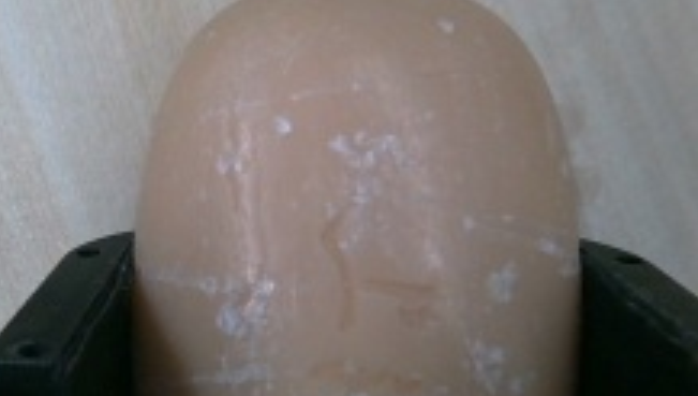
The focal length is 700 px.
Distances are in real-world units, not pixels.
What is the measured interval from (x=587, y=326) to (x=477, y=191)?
24 mm

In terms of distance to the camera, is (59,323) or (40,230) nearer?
(59,323)

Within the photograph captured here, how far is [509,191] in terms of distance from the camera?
0.079 metres

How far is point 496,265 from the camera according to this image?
76mm

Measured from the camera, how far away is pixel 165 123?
0.268 feet

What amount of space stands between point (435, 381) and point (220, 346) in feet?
0.074

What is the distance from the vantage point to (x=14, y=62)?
111 millimetres

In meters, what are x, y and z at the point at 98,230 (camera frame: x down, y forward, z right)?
(0.005, 0.111, -0.041)

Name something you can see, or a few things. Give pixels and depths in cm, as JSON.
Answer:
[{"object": "tan oval soap bar", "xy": [361, 294], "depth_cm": 7.2}]

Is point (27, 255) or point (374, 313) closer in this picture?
point (374, 313)

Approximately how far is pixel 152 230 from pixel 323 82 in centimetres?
2.6

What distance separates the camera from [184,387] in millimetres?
74

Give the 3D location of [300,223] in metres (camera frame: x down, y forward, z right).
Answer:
(0.003, 0.073, -0.005)

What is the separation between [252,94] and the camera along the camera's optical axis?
7.6 cm

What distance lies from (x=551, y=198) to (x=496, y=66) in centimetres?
1.6

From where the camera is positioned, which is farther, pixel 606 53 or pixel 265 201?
pixel 606 53

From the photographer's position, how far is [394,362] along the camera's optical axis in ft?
0.234

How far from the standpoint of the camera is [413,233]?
0.073 meters
